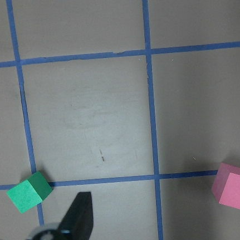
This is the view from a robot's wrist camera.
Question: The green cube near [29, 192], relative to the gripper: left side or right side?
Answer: left

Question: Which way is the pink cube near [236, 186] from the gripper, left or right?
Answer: right

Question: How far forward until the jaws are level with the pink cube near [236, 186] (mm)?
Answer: approximately 273 mm

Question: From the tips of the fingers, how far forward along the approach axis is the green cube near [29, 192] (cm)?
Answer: approximately 27.5 cm

